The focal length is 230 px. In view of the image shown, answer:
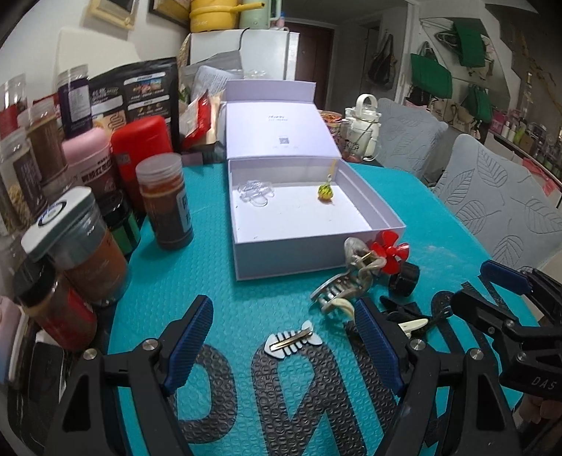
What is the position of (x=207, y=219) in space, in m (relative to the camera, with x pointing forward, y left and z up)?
(0.341, 0.115, 0.013)

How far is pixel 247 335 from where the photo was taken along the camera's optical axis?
20.4 cm

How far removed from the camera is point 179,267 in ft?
0.863

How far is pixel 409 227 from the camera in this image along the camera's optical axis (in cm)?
36.6

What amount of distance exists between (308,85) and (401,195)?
0.356 meters

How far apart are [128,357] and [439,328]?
306mm

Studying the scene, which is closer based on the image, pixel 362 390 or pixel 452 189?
pixel 362 390

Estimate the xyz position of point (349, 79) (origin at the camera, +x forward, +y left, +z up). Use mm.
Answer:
(2741, -1007, 2234)

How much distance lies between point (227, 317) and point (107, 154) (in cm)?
30.9

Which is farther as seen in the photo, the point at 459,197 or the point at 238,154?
the point at 459,197

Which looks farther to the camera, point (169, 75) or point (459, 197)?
point (459, 197)

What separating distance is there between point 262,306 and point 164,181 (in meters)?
0.177

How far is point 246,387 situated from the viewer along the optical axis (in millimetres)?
162

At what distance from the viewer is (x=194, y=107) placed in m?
0.437

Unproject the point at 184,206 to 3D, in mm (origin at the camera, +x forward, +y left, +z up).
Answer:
(267, 122, 28)

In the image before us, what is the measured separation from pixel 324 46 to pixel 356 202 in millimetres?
3932

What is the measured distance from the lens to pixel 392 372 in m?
0.062

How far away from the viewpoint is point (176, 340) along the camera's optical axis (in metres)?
0.074

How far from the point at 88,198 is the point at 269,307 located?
0.223 metres

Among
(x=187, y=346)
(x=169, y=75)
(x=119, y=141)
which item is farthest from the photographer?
(x=169, y=75)

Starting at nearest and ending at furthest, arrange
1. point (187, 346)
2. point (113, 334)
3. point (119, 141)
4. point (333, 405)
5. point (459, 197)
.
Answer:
point (187, 346) → point (333, 405) → point (113, 334) → point (119, 141) → point (459, 197)

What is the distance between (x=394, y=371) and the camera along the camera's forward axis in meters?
0.061

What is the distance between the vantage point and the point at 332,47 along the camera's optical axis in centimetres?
282.1
